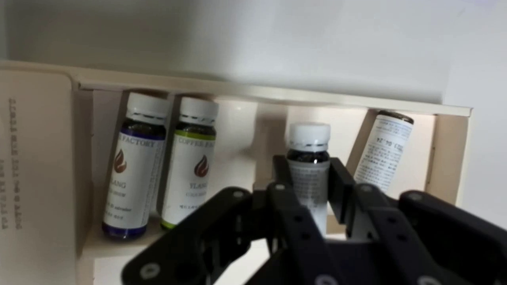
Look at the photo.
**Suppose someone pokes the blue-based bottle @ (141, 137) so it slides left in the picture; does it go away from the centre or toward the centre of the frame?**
away from the centre

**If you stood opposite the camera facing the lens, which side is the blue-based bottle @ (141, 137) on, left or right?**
right

